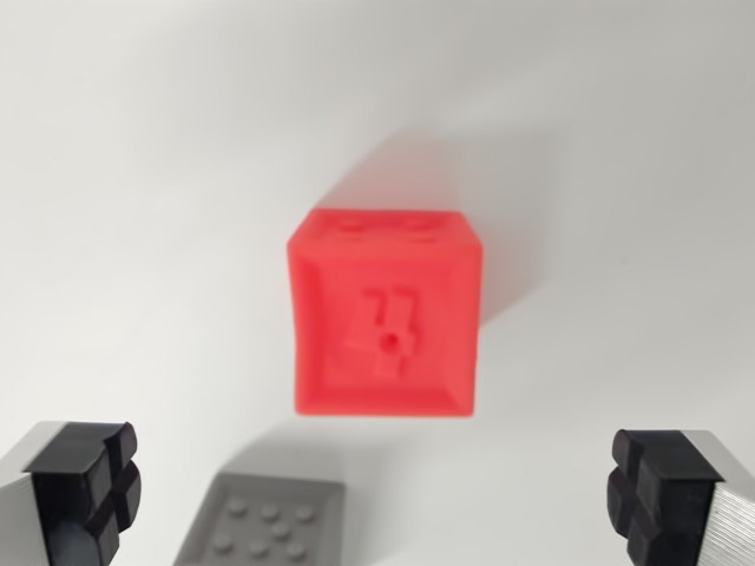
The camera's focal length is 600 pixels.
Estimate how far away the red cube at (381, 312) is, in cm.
17.3
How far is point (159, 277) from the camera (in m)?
0.222
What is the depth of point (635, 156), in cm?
20.7
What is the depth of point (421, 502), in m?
0.249
